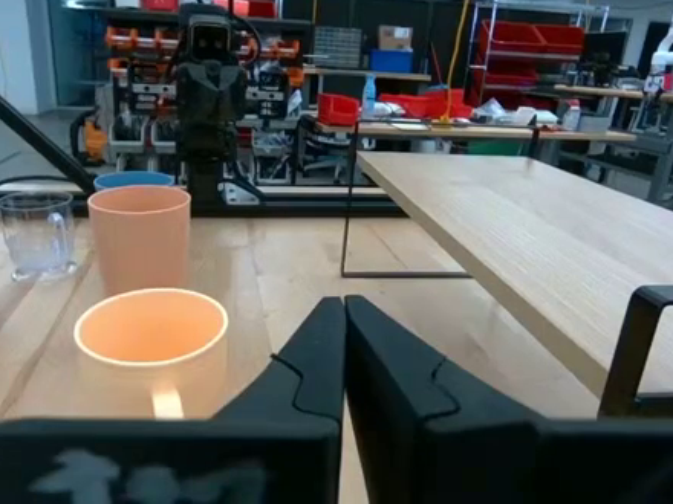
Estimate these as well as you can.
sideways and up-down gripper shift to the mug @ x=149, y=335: 10.4 centimetres left; 12.0 centimetres down
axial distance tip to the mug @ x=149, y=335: 18.1 centimetres
